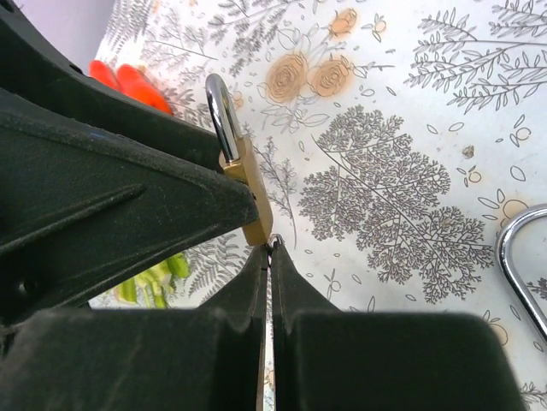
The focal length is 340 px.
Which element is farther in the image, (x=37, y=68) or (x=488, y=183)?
(x=488, y=183)

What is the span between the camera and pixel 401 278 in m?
0.19

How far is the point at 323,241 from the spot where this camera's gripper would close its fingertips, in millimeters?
80

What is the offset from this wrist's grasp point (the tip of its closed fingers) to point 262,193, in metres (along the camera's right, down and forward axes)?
(-0.003, -0.025, -0.015)

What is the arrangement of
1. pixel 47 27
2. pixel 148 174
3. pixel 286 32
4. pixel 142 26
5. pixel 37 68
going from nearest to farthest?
pixel 148 174 < pixel 37 68 < pixel 286 32 < pixel 142 26 < pixel 47 27

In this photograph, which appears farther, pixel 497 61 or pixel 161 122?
pixel 497 61

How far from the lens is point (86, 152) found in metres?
0.09

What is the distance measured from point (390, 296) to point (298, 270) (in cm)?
6.4

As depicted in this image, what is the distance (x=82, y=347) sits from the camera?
0.03 meters

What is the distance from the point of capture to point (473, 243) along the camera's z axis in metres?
0.17

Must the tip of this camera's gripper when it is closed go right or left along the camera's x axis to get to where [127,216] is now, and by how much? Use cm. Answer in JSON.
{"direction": "left", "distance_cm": 4.3}

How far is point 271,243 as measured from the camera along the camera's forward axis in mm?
140

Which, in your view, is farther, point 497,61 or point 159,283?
point 159,283

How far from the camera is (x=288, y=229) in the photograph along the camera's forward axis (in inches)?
9.47

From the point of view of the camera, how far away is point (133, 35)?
1.413ft

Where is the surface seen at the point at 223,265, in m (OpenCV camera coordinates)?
(-0.041, 0.046, 0.276)

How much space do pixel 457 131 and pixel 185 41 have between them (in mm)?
293

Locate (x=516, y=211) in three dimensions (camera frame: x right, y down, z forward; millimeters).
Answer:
(116, 1, 159)

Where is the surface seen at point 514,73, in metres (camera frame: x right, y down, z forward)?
(0.121, -0.068, 0.166)

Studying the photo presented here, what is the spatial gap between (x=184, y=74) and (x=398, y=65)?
227 mm

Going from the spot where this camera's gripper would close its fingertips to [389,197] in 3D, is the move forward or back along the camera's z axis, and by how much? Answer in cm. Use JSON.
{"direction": "forward", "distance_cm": 4.9}

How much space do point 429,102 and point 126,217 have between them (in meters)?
0.17

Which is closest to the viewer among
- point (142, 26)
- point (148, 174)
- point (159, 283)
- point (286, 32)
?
point (148, 174)

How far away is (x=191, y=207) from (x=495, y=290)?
0.490ft

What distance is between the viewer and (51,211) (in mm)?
96

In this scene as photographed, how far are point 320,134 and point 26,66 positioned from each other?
16.7 centimetres

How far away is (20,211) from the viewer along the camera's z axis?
9.4cm
